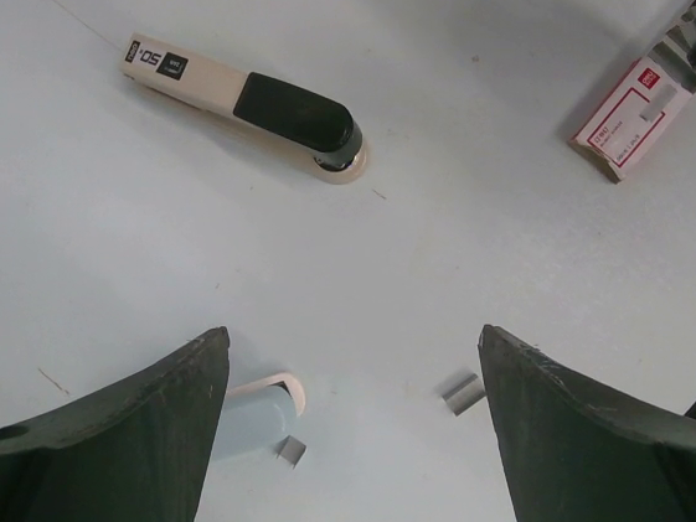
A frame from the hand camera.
Please determine how far apart pixel (x=51, y=76) and the stapler seen at (x=249, y=101) are. Answer in cm. No need to be exact. Number only.
15
Which one is closer to the lens, the stapler seen at (x=249, y=101) or pixel (x=190, y=474), in this image?
pixel (x=190, y=474)
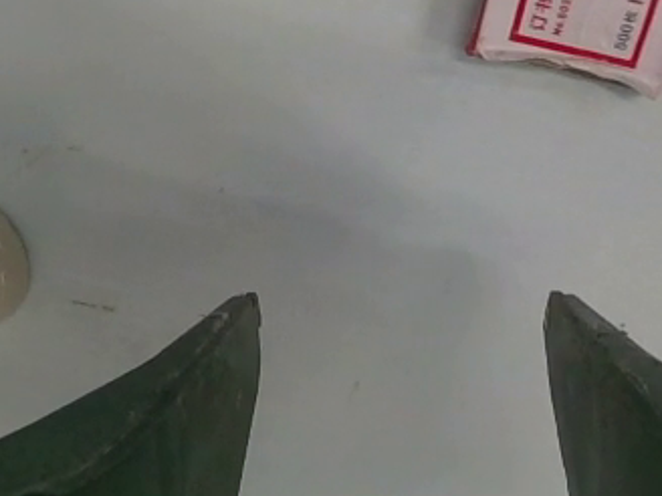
Please determine how far apart pixel (x=329, y=71) and pixel (x=41, y=174) are. Answer in cm. No need to be exact. Number only.
7
Which one is closer to the lens, pixel (x=648, y=57) or pixel (x=41, y=174), in this image?
pixel (x=648, y=57)
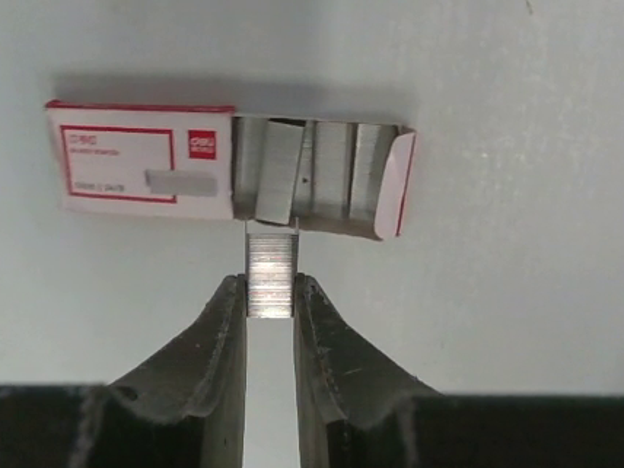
Please determine how far apart pixel (x=270, y=411) and the red-and-white box seen at (x=146, y=164) are. Answer in cm. No need to be exact. Number only.
12
Which one is closer to the lens, pixel (x=19, y=252) or pixel (x=82, y=438), in this image?
pixel (x=82, y=438)
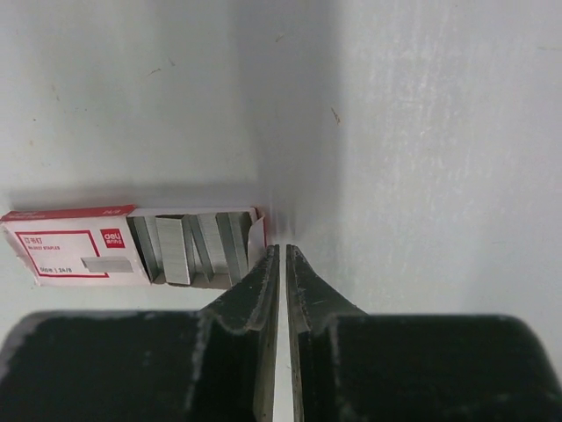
Please determine how far apart pixel (x=94, y=352) and the red-and-white staple box seen at (x=75, y=243) are. Answer in cm. No need to be exact. Number only.
14
